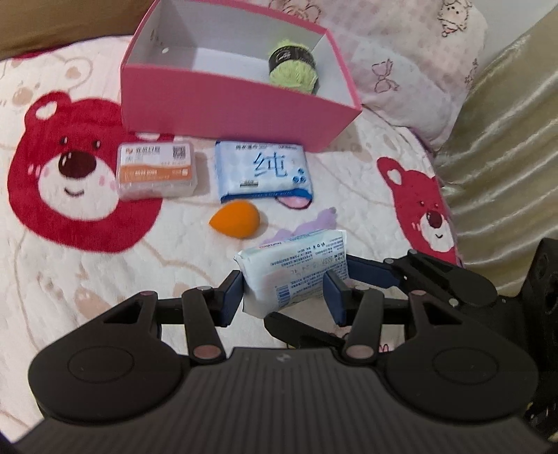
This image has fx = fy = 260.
**Question:** what depth is the green yarn ball at (x=293, y=66) at
Round it. Answer in a sentence.
**Answer:** Seen from the camera, the green yarn ball at (x=293, y=66) lies at a depth of 13 inches.

**Question:** Distance between the bed cover at (x=80, y=244) and the orange sponge at (x=235, y=220) please
Round it. Answer in a sentence.
**Answer:** In the real scene, the bed cover at (x=80, y=244) and the orange sponge at (x=235, y=220) are separated by 7 inches, point to point.

**Question:** Which is farther out, point (x=500, y=190) or the pink patterned pillow at (x=412, y=70)? Answer in a sentence.
**Answer:** In terms of distance to the camera, between point (x=500, y=190) and the pink patterned pillow at (x=412, y=70) the larger belongs to point (x=500, y=190).

